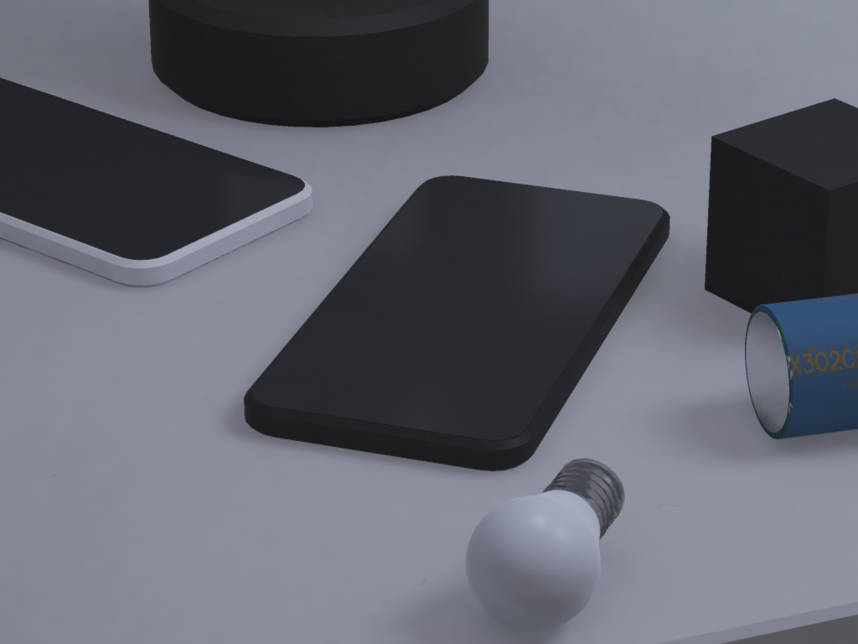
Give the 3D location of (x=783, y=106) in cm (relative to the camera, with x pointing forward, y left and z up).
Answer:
(91.8, -11.0, 6.7)

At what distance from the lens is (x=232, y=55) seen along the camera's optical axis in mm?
895

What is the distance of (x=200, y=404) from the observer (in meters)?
0.740

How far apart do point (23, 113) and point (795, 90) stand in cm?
24.1

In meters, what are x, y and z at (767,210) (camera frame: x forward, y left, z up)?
(0.769, -0.088, 0.029)

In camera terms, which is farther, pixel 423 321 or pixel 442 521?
pixel 423 321

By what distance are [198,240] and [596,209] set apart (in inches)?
4.40

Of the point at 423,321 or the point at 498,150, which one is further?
the point at 498,150

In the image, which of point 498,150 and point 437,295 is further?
point 498,150

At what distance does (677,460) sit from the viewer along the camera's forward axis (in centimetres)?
71.4

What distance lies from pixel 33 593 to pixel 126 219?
0.609 ft

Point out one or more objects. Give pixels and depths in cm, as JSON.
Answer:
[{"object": "phone", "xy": [462, 324], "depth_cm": 76.2}]

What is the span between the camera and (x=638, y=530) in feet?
2.243

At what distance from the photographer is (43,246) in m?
0.816

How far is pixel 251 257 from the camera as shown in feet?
2.685

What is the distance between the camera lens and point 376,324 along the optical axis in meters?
0.762

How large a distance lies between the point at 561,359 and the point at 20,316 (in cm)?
14.8

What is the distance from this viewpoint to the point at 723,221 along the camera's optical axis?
0.785 meters
